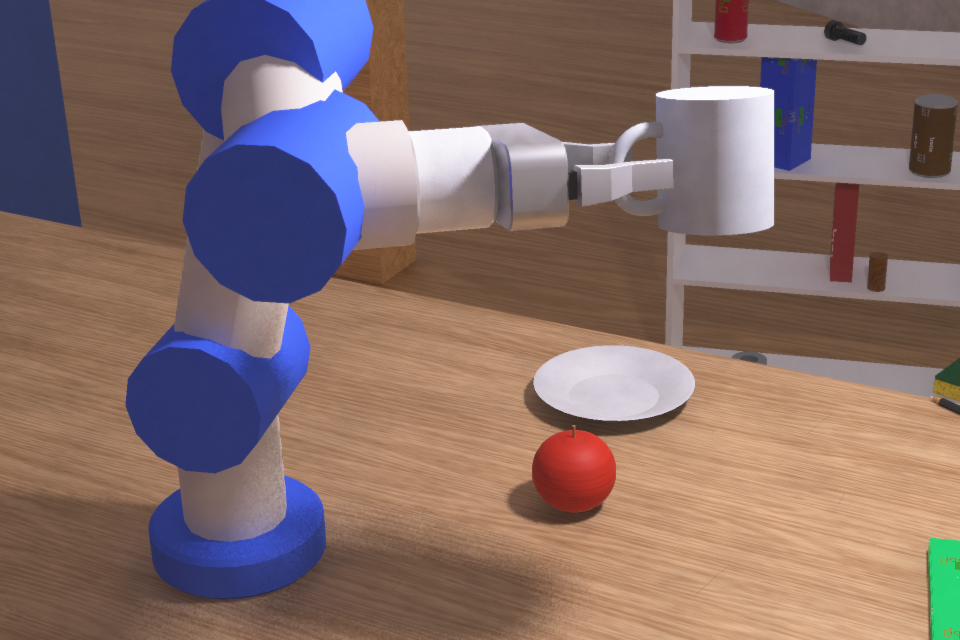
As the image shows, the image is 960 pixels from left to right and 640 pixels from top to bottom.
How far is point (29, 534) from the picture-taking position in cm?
129.3

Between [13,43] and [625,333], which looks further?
[625,333]

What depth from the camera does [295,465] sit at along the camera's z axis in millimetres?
1377

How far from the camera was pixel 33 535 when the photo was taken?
1.29 meters

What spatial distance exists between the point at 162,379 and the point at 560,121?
123.84 inches

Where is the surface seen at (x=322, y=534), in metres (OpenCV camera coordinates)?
(-0.120, 0.164, 1.245)

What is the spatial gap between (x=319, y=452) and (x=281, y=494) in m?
0.17

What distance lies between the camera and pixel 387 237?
3.271 ft

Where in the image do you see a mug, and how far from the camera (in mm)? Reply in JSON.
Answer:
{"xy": [710, 160], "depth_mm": 1021}

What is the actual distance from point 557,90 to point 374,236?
350.8 centimetres

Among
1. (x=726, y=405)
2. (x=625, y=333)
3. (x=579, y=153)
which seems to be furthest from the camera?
(x=625, y=333)

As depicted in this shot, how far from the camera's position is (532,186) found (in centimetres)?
97.3

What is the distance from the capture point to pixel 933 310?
10.284ft

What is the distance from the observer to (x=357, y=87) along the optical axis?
10.311ft

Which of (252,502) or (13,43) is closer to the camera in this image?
(252,502)

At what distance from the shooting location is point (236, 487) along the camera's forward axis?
1193 millimetres

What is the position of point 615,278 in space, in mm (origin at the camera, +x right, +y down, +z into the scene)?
(275, -84, 3312)

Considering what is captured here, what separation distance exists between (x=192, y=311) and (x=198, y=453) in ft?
0.34
